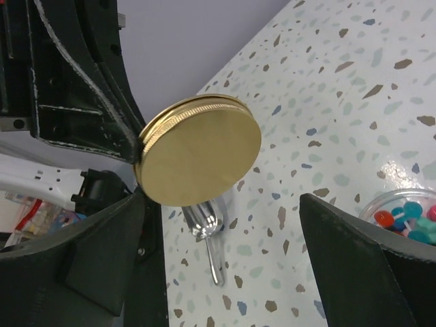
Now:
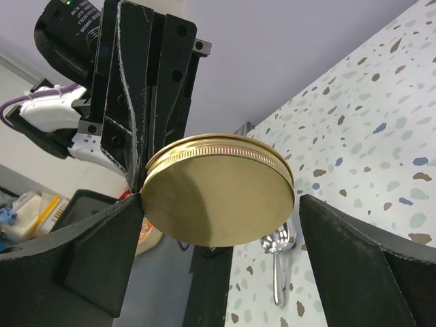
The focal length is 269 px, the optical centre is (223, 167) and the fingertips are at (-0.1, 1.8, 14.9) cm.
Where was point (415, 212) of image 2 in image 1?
[315, 173]
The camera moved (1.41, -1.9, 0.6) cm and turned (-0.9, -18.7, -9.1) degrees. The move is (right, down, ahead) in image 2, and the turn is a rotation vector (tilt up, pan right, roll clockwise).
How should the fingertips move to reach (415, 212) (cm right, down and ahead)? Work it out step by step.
Same point in image 1: (315, 173)
Lens distortion: small, but the point shifts too little to triangulate reliably
Estimated depth ≈ 28.4 cm
Right of the camera ≈ 20.6 cm
Down from the camera ≈ 4.8 cm
Offset = (right, down, depth) − fingertips = (20.6, 4.8, 28.4) − (-0.1, 1.8, 14.9) = (20.7, 3.0, 13.5) cm
Between the fingers? no
